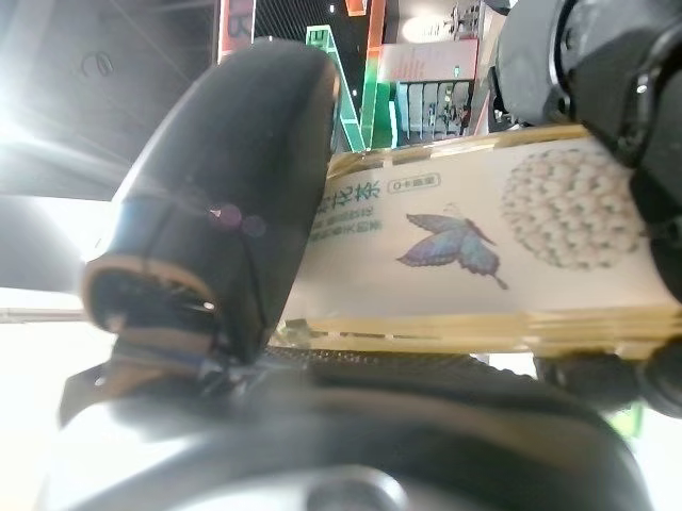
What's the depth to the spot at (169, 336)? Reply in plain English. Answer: The depth of the spot at (169, 336) is 2.2 inches.
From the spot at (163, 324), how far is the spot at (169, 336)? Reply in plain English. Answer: The spot at (163, 324) and the spot at (169, 336) are 0.1 inches apart.
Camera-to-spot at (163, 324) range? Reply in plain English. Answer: Relative to the camera, the spot at (163, 324) sits at a depth of 2.2 inches.
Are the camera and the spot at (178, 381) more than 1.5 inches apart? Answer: Yes
